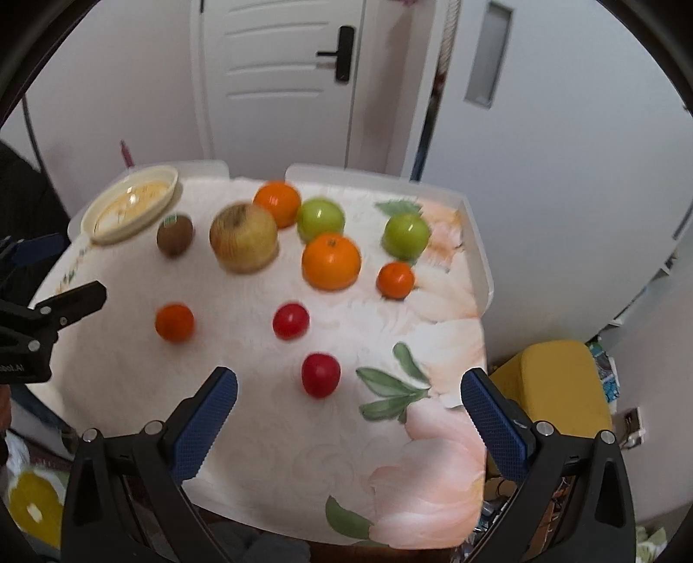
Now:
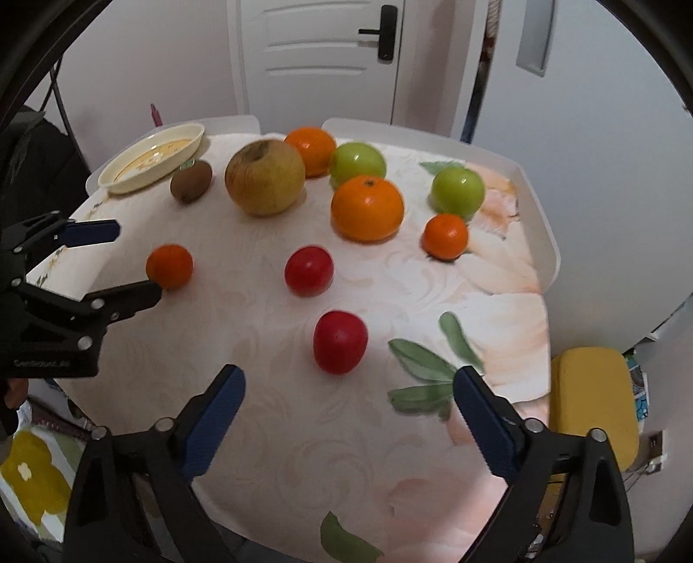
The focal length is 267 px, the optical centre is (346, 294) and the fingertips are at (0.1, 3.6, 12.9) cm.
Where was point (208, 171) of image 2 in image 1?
[189, 224]
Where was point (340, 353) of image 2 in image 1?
[322, 383]
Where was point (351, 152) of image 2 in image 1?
[314, 210]
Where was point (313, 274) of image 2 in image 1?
[294, 324]
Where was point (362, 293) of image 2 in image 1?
[332, 334]
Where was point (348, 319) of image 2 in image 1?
[324, 358]
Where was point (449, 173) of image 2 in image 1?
[399, 221]
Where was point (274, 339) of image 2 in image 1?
[271, 376]
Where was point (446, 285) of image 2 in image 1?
[397, 319]
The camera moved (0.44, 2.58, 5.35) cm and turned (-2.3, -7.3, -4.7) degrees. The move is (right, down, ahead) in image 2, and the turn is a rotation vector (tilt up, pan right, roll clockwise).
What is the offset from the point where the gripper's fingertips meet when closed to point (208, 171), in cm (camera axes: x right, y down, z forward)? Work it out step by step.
Same point in image 1: (189, 224)
Lens distortion: too large to triangulate
Estimated depth: about 23.7 cm
Right of the camera: about -14.9 cm
Down from the camera: about -13.3 cm
From the fingertips = (right, down, depth) - fingertips = (-14.9, -13.3, 23.7) - (0.1, 3.6, 12.9) = (-15.0, -16.9, 10.8) cm
Between the fingers? no
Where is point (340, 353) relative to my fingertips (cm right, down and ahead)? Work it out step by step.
Same point in image 1: (322, 383)
Lens distortion: too large to triangulate
Estimated depth: about 13.1 cm
Right of the camera = (x - centre x) * depth / focal length = (340 - 346) * 13.1 / 267 = -0.3 cm
Down from the camera = (y - centre y) * depth / focal length = (353 - 294) * 13.1 / 267 = 2.9 cm
From the fingertips = (right, down, depth) - fingertips = (-0.3, 2.9, 13.1) - (0.1, 3.6, 12.9) = (-0.4, -0.7, 0.2) cm
Between the fingers? yes
